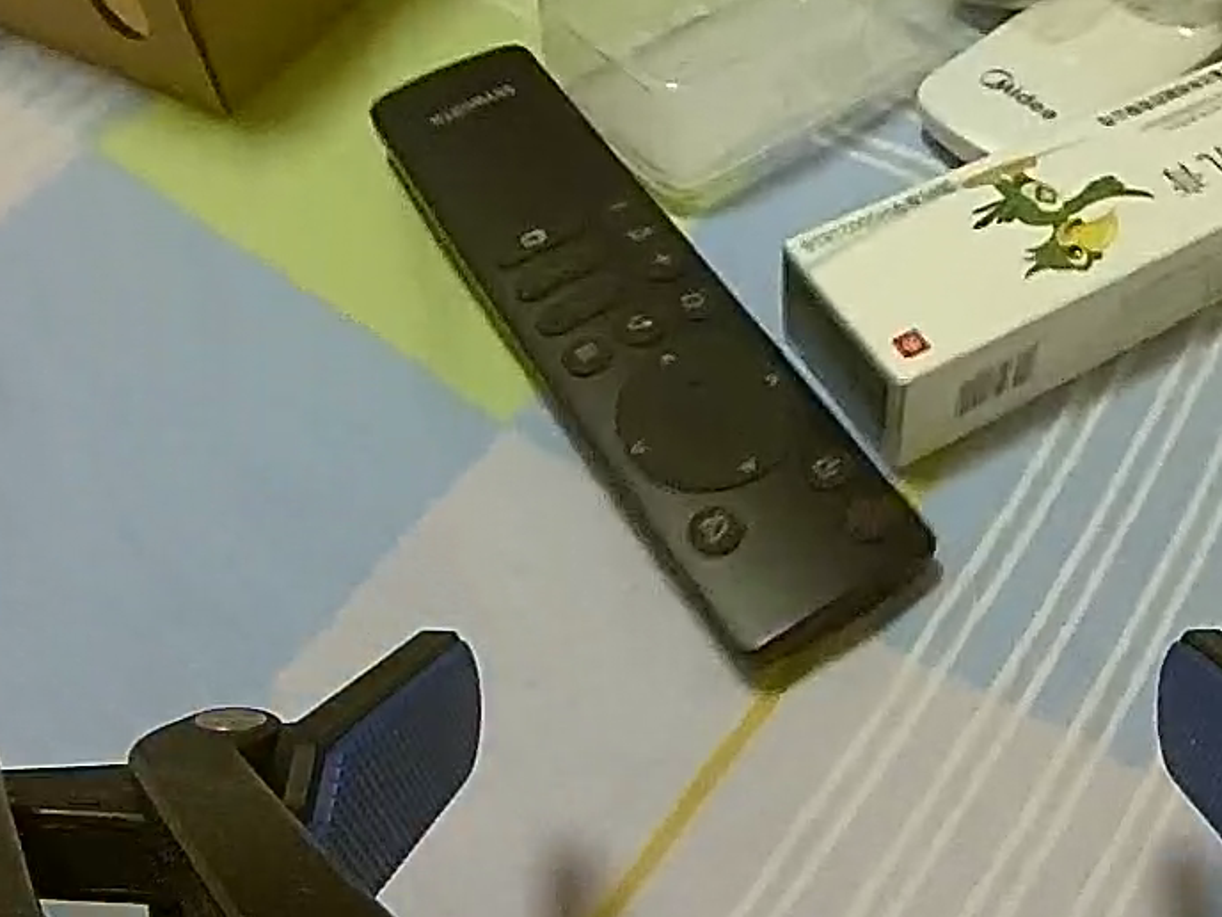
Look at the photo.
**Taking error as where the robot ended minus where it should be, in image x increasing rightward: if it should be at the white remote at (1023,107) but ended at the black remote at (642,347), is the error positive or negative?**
negative

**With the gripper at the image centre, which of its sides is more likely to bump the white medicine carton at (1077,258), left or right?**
right

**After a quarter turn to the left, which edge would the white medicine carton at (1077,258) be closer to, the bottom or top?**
top

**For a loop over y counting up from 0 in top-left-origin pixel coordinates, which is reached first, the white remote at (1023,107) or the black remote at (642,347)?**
the white remote

